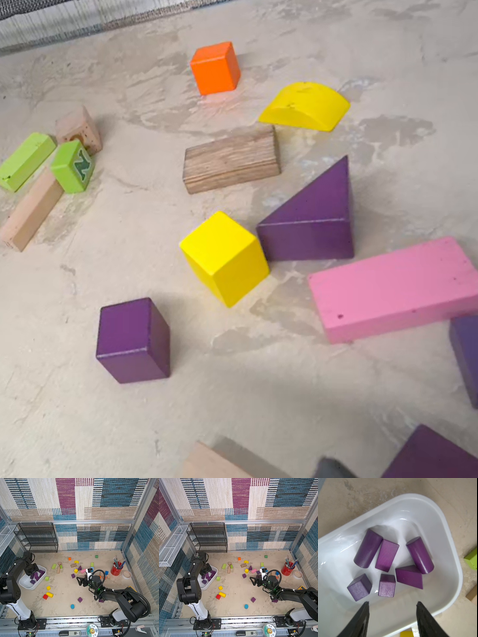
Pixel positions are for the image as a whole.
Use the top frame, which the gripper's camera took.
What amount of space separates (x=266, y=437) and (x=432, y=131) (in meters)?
0.185

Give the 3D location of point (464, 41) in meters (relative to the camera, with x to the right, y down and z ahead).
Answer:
(0.130, -0.114, 0.332)

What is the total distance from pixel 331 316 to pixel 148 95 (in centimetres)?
27.2

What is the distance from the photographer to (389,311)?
21.5 centimetres

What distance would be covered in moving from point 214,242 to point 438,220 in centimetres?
10.6

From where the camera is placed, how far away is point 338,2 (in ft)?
1.323

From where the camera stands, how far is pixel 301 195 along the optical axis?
0.245 m

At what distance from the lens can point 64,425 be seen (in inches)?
8.86

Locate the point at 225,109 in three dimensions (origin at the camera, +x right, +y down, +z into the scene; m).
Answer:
(-0.013, -0.094, 0.358)

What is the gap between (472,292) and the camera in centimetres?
21.3

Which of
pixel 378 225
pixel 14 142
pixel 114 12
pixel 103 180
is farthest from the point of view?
pixel 114 12

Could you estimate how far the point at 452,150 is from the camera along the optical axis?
280 millimetres

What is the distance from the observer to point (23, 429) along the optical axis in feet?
0.748

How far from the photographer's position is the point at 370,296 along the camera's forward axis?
8.68 inches

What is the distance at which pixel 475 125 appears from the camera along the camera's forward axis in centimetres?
28.7

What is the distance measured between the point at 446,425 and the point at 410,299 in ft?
0.149

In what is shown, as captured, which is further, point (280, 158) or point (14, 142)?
point (14, 142)

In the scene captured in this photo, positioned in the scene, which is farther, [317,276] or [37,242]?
[37,242]

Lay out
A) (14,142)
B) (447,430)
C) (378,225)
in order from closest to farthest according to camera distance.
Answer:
1. (447,430)
2. (378,225)
3. (14,142)

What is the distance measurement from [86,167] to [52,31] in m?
0.375

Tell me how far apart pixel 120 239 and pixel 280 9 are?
25.5cm

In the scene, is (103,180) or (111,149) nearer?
(103,180)

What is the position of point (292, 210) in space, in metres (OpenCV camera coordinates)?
(0.023, -0.014, 0.240)
